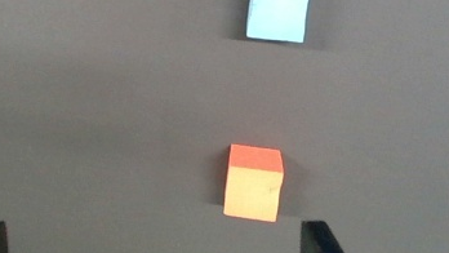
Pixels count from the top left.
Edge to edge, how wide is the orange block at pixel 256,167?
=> 5.8 cm
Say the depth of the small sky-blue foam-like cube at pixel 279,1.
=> 50.2 cm
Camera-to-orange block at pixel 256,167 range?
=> 56.1 cm
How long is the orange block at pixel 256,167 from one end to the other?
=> 8.3 cm
